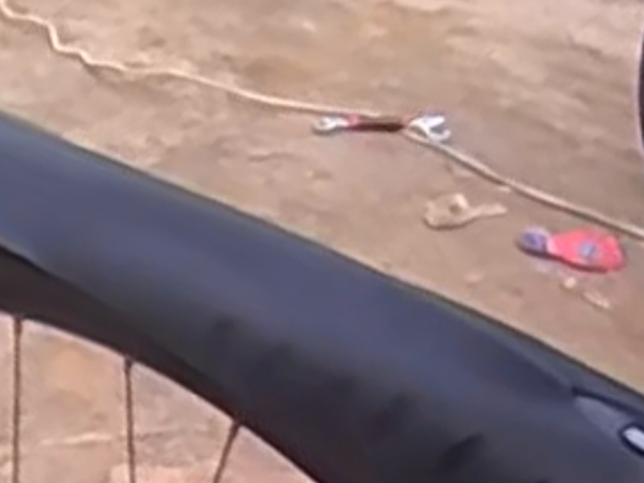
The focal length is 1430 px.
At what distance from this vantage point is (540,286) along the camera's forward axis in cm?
164.8

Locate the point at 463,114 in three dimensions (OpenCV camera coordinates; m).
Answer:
(0.200, -0.180, 2.060)

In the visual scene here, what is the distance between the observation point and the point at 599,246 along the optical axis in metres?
1.695

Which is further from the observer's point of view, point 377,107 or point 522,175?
point 377,107

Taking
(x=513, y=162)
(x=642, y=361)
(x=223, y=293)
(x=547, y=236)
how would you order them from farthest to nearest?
1. (x=513, y=162)
2. (x=547, y=236)
3. (x=642, y=361)
4. (x=223, y=293)

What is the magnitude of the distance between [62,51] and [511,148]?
68.8 cm

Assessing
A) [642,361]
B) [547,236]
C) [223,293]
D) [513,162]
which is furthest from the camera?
[513,162]

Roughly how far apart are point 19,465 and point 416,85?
1029mm

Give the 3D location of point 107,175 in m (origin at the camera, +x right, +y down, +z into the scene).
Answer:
(-0.075, -0.023, 0.497)

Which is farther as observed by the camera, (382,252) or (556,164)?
(556,164)

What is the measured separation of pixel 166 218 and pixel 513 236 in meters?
1.290

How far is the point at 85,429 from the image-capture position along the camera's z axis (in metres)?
1.322

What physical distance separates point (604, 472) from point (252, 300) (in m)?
0.120

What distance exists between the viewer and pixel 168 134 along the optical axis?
1.885 m

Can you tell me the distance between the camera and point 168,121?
191.7 cm

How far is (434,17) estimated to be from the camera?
2.432 meters

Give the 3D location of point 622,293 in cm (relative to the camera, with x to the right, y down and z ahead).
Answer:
(33.5, 5.9, 163.3)

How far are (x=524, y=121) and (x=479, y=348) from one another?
162.3cm

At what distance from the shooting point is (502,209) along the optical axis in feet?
5.932

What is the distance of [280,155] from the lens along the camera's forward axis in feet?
6.158

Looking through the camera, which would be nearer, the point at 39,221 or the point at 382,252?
the point at 39,221

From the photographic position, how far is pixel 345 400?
1.472 feet

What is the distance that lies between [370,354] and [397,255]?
129.1 centimetres
